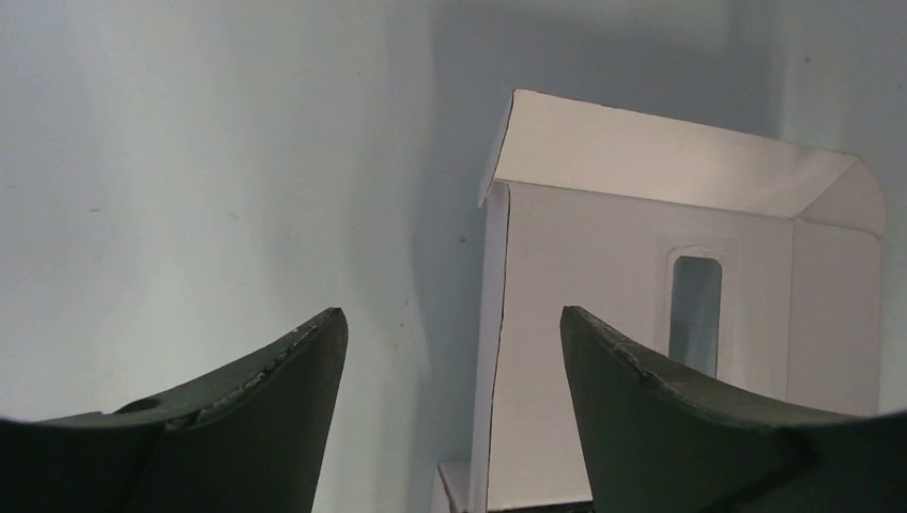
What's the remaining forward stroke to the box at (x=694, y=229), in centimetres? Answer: approx. 14.5 centimetres
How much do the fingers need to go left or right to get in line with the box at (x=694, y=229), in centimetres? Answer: 17.3 centimetres right
